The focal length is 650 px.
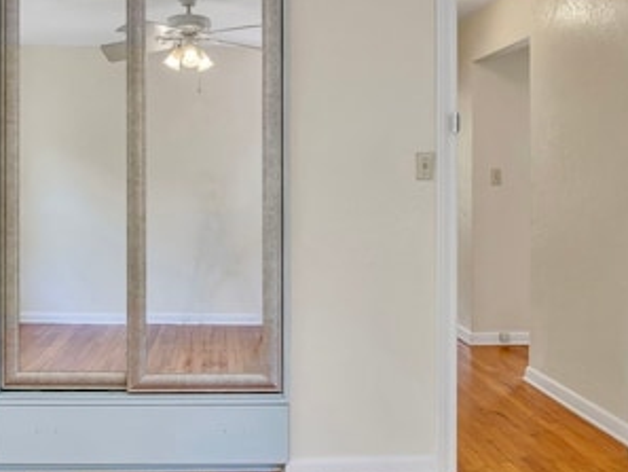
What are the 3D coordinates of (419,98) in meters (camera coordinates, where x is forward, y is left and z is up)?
(2.82, -0.43, 0.59)

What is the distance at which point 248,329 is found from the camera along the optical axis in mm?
2815

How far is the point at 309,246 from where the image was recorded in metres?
2.80

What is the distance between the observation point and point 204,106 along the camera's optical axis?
2697 millimetres

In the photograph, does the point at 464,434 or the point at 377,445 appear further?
the point at 464,434

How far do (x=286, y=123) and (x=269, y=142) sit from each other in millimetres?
106

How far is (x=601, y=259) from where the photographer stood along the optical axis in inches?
141

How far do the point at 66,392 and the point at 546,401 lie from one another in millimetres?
2687

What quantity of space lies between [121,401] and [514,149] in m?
3.72

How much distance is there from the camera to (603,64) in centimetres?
348

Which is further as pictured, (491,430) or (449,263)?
(491,430)

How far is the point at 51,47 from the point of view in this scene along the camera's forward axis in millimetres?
2596

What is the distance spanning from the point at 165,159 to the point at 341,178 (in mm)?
750

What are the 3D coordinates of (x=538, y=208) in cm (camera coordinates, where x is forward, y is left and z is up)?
(417, -132, 18)

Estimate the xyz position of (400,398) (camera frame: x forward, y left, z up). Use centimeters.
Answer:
(292, -34, -68)

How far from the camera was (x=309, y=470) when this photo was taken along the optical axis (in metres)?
2.85

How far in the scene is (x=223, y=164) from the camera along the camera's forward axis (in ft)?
8.94

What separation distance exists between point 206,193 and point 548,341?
2.41 metres

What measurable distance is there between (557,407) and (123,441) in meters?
2.42

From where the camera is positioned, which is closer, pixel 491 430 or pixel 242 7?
pixel 242 7

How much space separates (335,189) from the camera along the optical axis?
2803 millimetres
